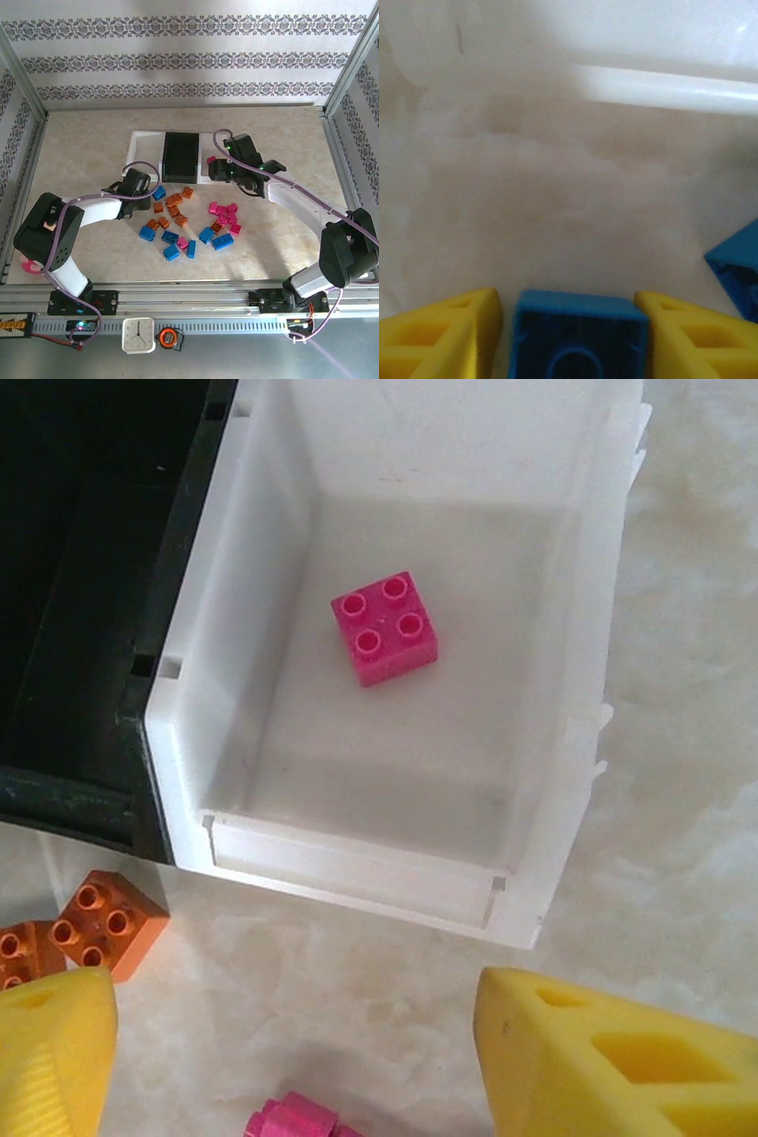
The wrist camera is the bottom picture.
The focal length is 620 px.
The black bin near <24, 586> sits 249 millimetres from the gripper's fingertips.
